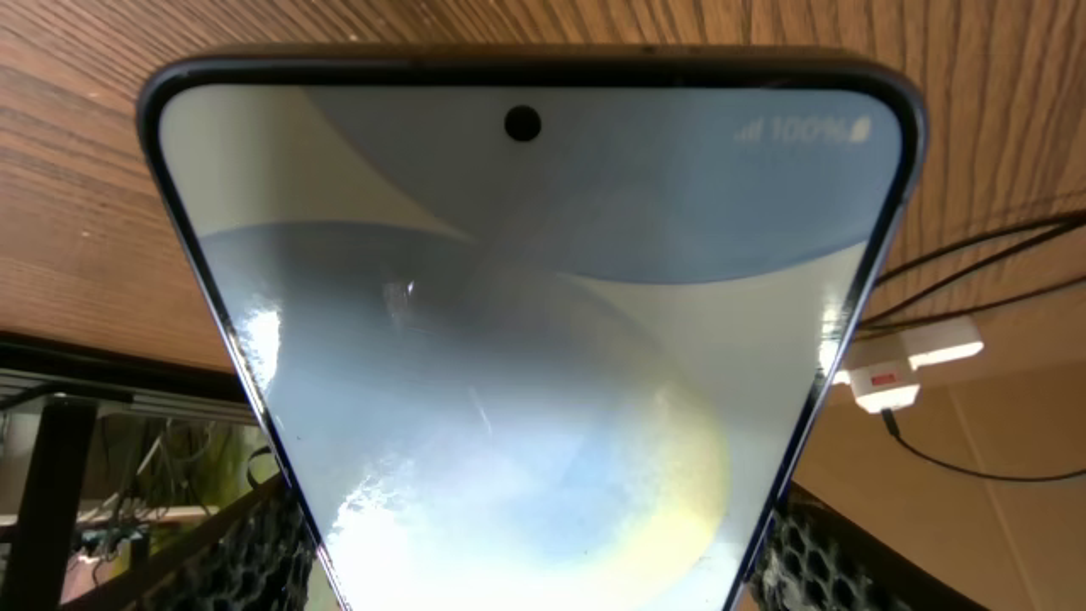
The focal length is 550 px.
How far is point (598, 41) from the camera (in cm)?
15.3
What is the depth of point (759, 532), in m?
0.087
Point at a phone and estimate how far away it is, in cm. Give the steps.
Location: (537, 252)
Edges: (221, 330), (850, 330)
Span in pixels = 850 - 221 = 629 px
Physical span: about 7.6 cm
Distance = focal length * physical span / span in pixels = 550 * 7.6 / 629 = 6.6 cm
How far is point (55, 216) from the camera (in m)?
0.197
